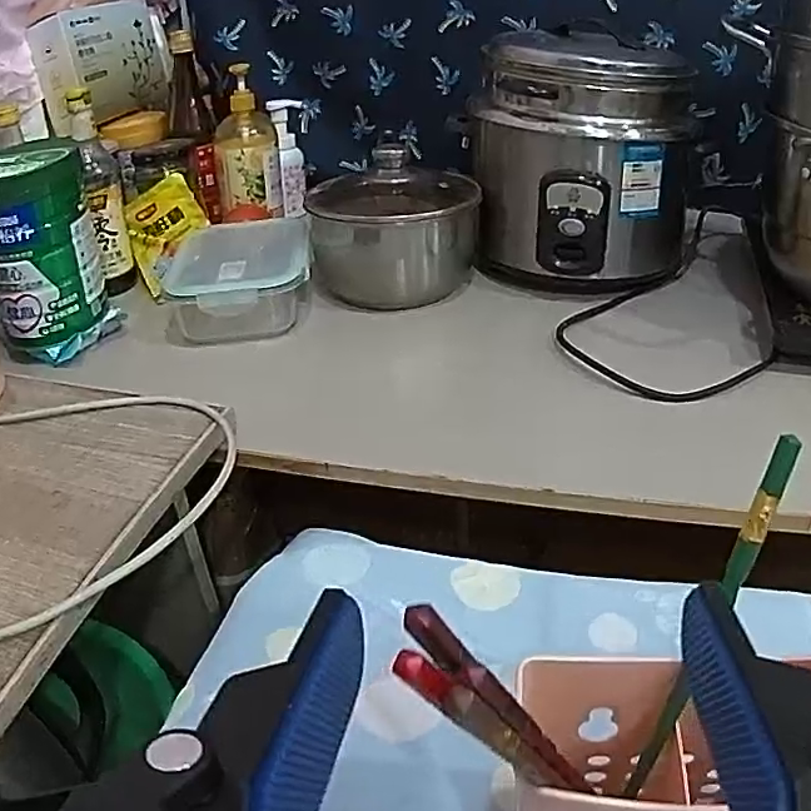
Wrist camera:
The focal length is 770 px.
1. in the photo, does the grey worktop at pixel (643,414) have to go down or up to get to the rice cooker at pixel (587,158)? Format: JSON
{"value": "up"}
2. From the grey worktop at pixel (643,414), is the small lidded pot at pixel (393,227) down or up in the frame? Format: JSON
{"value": "up"}
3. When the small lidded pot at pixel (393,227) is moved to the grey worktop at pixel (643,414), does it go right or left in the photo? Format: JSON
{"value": "right"}
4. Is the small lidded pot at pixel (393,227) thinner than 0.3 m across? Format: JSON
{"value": true}
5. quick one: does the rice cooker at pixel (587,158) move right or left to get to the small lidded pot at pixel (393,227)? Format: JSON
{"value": "left"}
